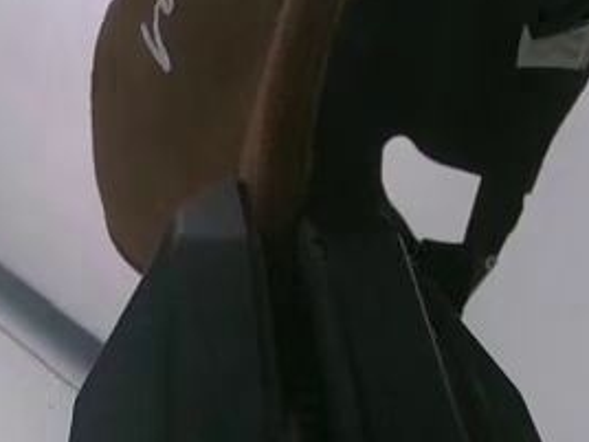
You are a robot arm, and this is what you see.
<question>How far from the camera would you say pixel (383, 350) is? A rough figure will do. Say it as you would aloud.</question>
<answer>Three inches.</answer>
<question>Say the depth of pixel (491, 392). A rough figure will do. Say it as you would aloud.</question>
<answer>Three inches.</answer>
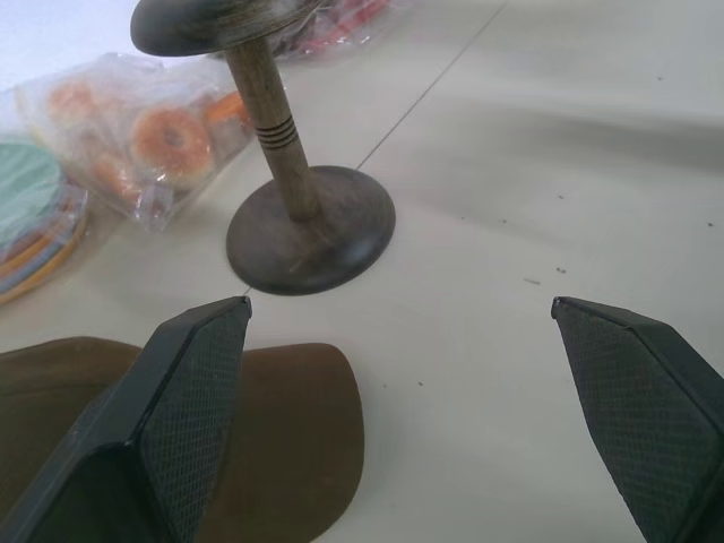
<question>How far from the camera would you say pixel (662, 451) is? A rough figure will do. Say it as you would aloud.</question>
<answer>Three inches.</answer>
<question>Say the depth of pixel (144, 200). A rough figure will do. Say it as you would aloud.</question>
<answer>Seventeen inches.</answer>
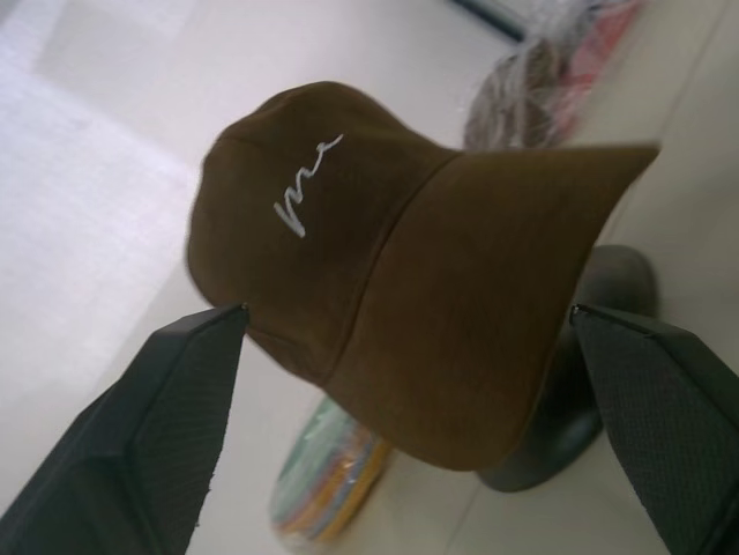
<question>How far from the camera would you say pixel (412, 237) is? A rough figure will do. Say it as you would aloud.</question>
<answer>Seven inches.</answer>
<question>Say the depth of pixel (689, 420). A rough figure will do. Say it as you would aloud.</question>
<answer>Three inches.</answer>
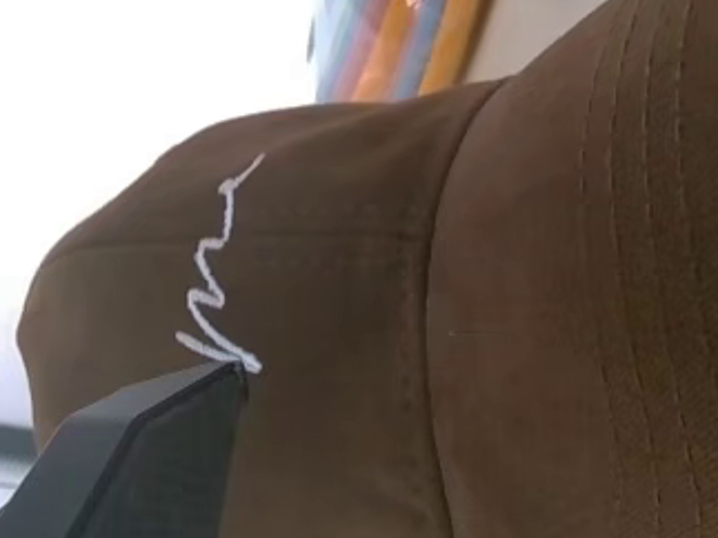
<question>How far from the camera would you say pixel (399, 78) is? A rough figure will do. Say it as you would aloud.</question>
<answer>Nineteen inches.</answer>
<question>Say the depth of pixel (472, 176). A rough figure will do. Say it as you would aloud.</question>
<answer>Six inches.</answer>
